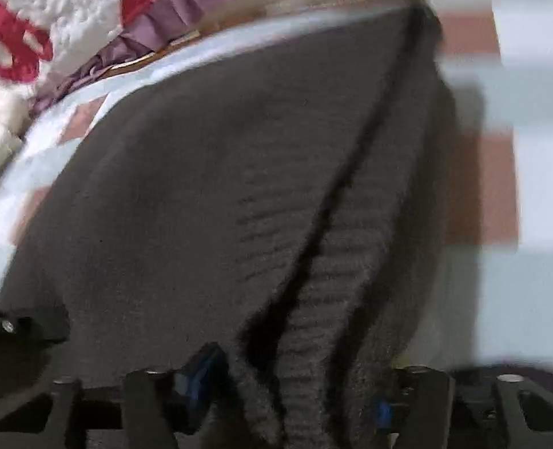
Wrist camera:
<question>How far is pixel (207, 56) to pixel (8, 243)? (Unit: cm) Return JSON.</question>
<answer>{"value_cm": 29.0}</answer>
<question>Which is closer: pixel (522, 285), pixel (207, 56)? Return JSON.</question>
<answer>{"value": "pixel (522, 285)"}</answer>
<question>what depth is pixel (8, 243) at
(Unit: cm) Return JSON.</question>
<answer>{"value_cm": 40.8}</answer>
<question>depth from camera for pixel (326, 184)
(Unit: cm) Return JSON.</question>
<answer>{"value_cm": 13.2}</answer>
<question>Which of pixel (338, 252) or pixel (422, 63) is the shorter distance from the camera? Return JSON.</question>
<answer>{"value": "pixel (338, 252)"}</answer>
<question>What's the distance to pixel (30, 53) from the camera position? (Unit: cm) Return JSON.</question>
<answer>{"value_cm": 50.4}</answer>
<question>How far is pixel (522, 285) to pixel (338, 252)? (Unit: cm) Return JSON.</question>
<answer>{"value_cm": 10.6}</answer>
